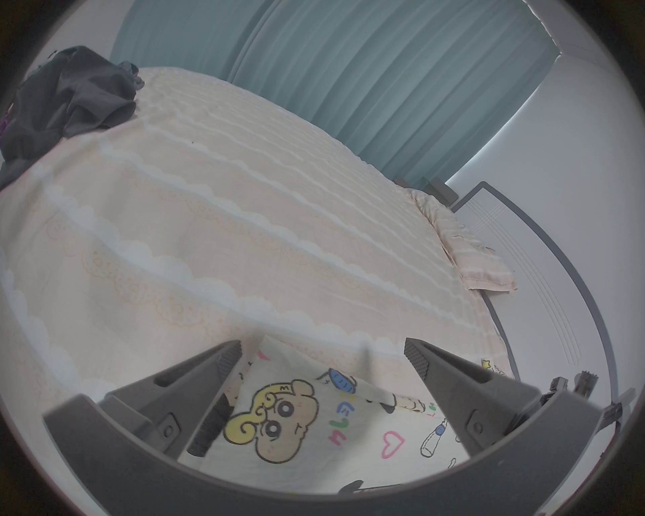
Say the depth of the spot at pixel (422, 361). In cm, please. Close to 7.3cm.
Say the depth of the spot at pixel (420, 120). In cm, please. Close to 89.2cm.
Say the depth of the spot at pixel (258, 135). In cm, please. Close to 28.1cm.
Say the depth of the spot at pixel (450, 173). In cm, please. Close to 112.8cm.
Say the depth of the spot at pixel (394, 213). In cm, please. Close to 44.7cm.
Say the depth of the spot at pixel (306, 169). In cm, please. Close to 28.7cm.
